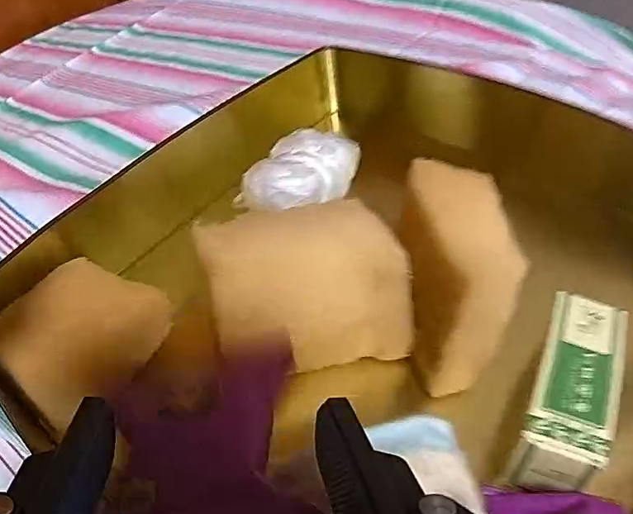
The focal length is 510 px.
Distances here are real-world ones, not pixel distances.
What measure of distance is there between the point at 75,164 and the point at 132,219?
0.133 metres

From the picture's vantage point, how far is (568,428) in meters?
0.141

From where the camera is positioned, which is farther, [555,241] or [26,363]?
[555,241]

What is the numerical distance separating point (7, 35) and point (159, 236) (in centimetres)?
62.5

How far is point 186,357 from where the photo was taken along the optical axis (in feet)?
0.664

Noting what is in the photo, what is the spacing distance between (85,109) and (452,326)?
367 millimetres

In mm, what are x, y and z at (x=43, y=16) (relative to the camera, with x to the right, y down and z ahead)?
(-418, -397, 665)

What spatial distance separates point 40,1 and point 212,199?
63.9 cm

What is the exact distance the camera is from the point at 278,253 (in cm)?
18.1

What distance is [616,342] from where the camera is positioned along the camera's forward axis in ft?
0.537

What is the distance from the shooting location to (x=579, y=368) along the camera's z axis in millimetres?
157

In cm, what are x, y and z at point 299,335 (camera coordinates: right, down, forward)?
(-0.6, 2.8, 18.2)

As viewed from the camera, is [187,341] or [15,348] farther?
[187,341]

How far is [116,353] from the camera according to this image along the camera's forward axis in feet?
0.599

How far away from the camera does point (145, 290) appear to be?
0.641 feet

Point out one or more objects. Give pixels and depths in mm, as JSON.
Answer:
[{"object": "pale cloth roll", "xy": [431, 453], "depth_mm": 129}, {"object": "white plastic wad", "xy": [299, 172], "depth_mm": 234}, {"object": "green box", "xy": [576, 383], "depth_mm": 153}, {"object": "gold tin", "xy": [539, 102], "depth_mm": 253}]

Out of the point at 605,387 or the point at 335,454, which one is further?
the point at 605,387

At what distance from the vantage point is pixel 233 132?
27.9 centimetres
